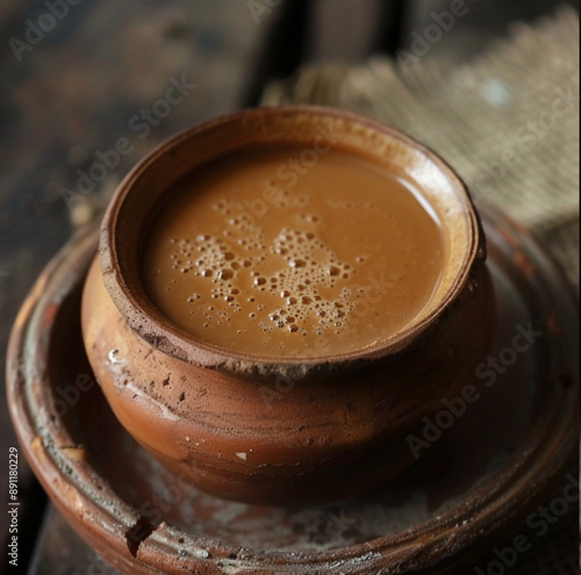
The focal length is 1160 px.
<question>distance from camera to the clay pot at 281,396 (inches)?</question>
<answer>Approximately 10.1 inches</answer>
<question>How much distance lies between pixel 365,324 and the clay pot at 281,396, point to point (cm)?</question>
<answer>Approximately 2.5 centimetres</answer>
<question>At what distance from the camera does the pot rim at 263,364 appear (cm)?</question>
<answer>Approximately 24.5 centimetres</answer>
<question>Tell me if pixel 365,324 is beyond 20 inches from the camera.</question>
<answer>No</answer>
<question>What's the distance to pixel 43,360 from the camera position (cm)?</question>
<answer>Approximately 30.3 centimetres</answer>
